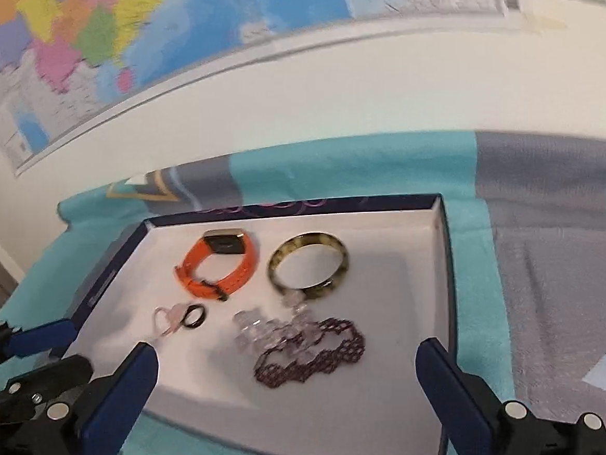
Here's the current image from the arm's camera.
the orange watch grasp width: 66 mm
camera range to the orange watch: 266 mm
